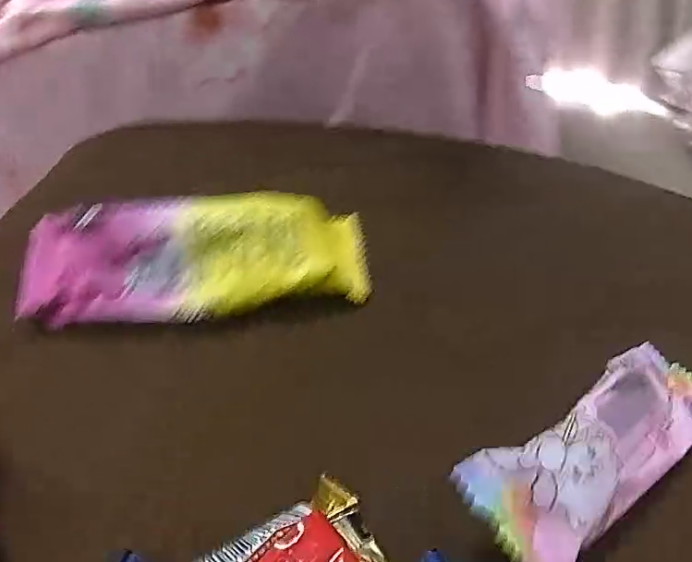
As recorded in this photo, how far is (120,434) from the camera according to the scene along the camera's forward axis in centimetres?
15.7

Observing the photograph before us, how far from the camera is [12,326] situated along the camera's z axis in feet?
0.639

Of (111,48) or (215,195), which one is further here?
(111,48)

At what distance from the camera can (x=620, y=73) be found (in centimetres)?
183.7

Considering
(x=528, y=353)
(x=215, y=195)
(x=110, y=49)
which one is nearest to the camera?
(x=528, y=353)

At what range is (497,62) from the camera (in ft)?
1.262

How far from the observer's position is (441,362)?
18.2 cm

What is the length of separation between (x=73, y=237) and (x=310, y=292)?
0.102 meters

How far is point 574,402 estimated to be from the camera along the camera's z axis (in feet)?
0.556

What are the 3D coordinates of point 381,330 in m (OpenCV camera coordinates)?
(0.012, 0.017, 0.194)

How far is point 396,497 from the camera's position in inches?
5.60

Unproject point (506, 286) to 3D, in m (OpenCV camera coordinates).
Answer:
(0.062, 0.000, 0.215)

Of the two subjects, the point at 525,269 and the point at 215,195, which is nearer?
the point at 525,269

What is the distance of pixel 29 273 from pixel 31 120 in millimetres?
372

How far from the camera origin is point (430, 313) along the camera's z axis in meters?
0.202

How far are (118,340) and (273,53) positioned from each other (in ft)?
0.872

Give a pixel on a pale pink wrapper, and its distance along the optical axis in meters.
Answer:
(586,481), 0.126 meters

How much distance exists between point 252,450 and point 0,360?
0.106 metres

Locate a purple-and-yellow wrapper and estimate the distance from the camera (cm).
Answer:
(188,253), 20.3 cm
